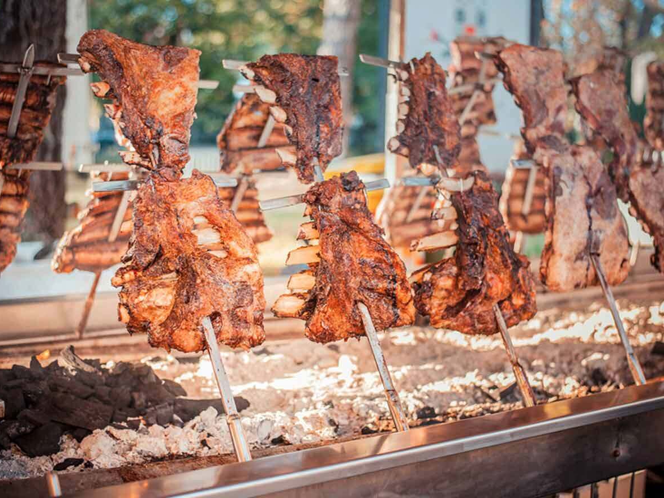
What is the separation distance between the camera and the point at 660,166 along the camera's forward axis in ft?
14.7

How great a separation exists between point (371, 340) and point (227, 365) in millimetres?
1554

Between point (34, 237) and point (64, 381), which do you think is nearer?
point (64, 381)

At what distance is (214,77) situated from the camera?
16528 millimetres

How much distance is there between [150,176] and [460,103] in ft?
10.9

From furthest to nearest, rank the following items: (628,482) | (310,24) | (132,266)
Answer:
(310,24) > (628,482) > (132,266)

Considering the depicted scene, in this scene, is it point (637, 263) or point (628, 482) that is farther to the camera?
point (637, 263)

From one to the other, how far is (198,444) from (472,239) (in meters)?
1.56

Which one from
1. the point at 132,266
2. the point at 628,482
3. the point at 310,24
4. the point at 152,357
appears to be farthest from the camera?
the point at 310,24

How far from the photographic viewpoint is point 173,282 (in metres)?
2.94

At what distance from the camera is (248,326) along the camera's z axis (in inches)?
116

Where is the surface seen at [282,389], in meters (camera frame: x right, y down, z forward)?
(-0.27, 0.76, 4.01)

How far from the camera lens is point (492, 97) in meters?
6.49

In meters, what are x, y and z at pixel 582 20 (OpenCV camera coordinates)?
(4.00, -3.66, 11.86)

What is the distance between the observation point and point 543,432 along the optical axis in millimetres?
2829

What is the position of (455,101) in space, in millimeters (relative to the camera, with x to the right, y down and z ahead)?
(960, -1148, 5771)

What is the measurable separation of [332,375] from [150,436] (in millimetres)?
1289

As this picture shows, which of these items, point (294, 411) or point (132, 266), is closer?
point (132, 266)

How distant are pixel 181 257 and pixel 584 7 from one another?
1072cm

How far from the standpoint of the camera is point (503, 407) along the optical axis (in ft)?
12.8

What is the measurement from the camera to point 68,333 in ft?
14.9

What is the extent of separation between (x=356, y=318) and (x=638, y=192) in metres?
2.13

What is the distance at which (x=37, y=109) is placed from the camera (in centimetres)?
403
